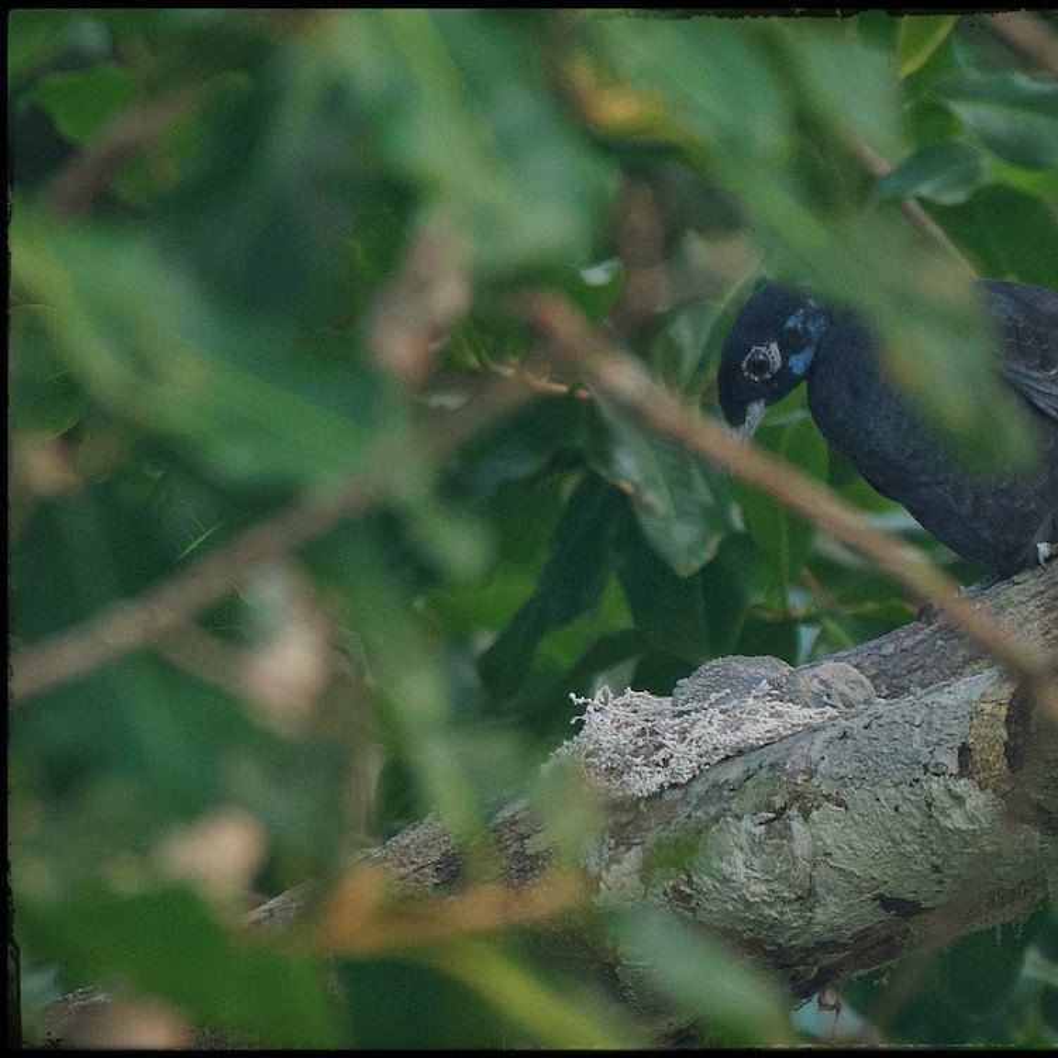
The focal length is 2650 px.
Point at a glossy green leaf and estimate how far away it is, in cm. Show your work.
Location: (188, 967)
Endpoints: (28, 910), (333, 1017)
Apparent size = √((333 − 28)² + (1017 − 910)²) = 323 px
True size ≈ 11.8 cm
Distance from the camera = focal length × true size / apparent size = 2650 × 11.8 / 323 = 96.8 cm
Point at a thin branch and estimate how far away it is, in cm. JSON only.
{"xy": [922, 581], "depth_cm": 99.1}
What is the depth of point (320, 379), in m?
0.978
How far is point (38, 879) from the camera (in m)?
1.010
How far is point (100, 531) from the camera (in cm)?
105.3
